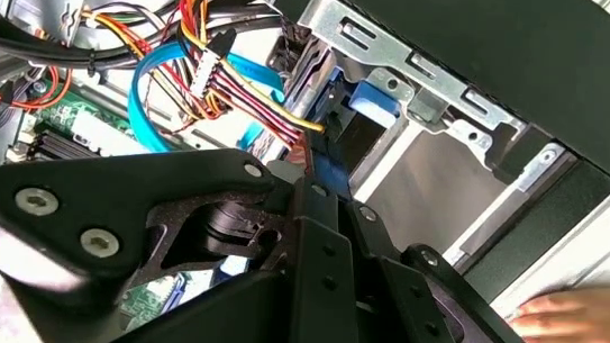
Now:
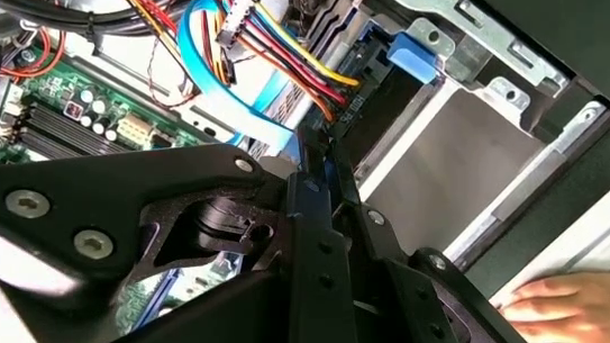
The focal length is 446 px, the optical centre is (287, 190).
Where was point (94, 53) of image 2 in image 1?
[101, 82]
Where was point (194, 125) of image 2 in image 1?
[197, 147]
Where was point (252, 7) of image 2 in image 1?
[217, 64]
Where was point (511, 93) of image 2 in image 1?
[473, 135]
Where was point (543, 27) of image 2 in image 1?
[491, 78]
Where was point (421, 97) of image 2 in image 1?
[388, 138]
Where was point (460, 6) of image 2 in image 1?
[411, 59]
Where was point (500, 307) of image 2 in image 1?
[506, 322]
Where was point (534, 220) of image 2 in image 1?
[499, 256]
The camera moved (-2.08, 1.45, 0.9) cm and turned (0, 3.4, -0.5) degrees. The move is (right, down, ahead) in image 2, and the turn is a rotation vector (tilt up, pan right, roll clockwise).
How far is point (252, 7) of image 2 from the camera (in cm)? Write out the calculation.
Match in image 1: (217, 64)
Lens distortion: small
Without the rotation = (217, 64) rotated by (0, -3.4, 0.5) degrees = (191, 62)
Shift in x = 191 - 252 = -61 px
Pixels from centre = 191 - 287 = -96 px
Depth = (focal length · move right - pixels from centre · move ahead) / shift = (446 · (-2.08) - (-96) · 0.9) / (-61) = (-927.68 - (-86.4)) / (-61) = -841.28 / (-61) = 13.8 cm
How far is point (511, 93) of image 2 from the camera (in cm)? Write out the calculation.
Match in image 1: (473, 135)
Lens distortion: small
Without the rotation = (473, 135) rotated by (0, -3.4, 0.5) degrees = (443, 138)
Shift in x = 443 - 511 = -68 px
Pixels from centre = 443 - 287 = 156 px
Depth = (focal length · move right - pixels from centre · move ahead) / shift = (446 · (-2.08) - 156 · 0.9) / (-68) = (-927.68 - 140.4) / (-68) = -1068.08 / (-68) = 15.7 cm
